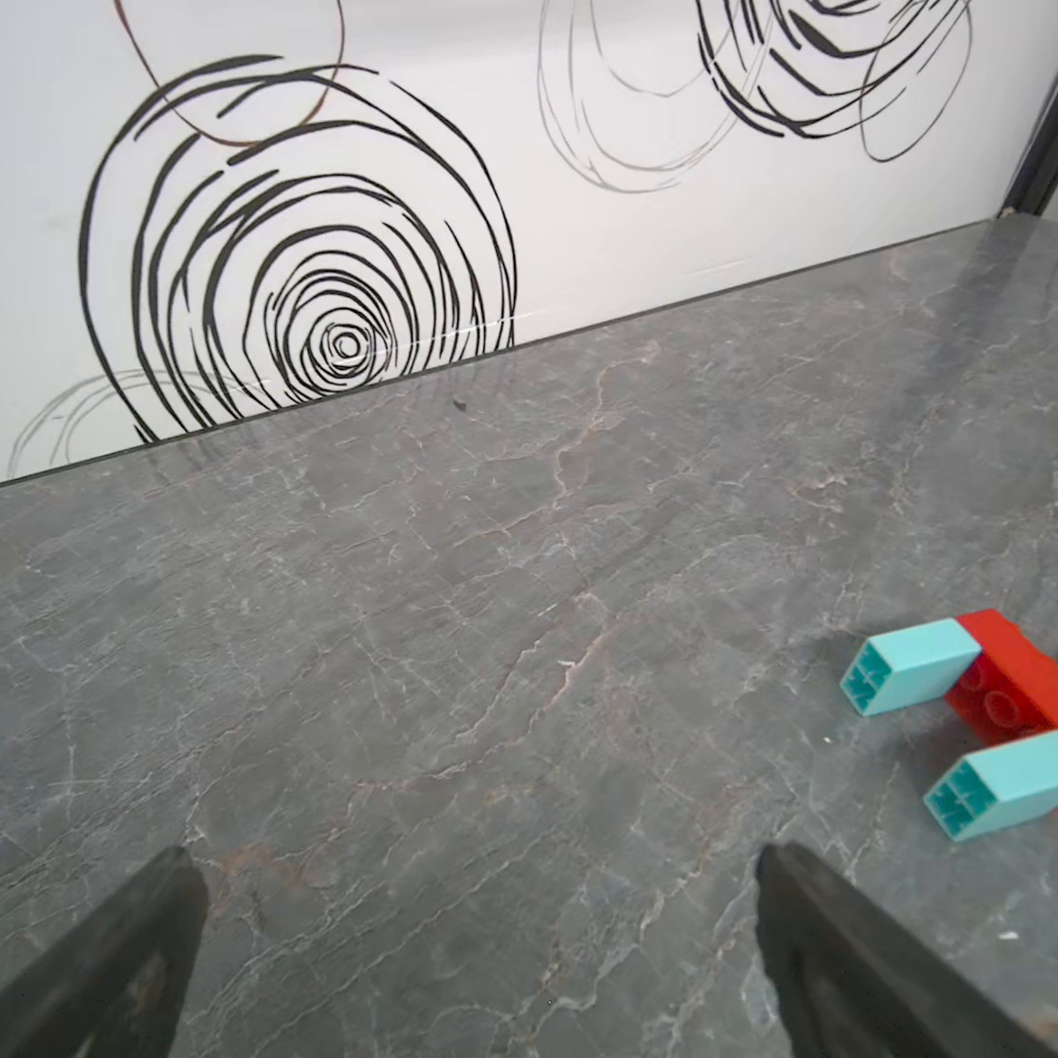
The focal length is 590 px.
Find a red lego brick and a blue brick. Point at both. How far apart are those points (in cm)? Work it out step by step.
Red lego brick: pixel (1016, 696), depth ≈ 21.8 cm
Blue brick: pixel (910, 663), depth ≈ 22.8 cm
Difference in the image plane ≈ 3.4 cm
Depth difference = 22.8 - 21.8 = 1.0 cm
Total distance = √(difference in the image plane² + depth difference²) = √(3.4² + 1.0²) = 3.5 cm
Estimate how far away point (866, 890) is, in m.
0.201
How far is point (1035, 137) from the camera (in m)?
0.623
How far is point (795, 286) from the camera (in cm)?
52.8
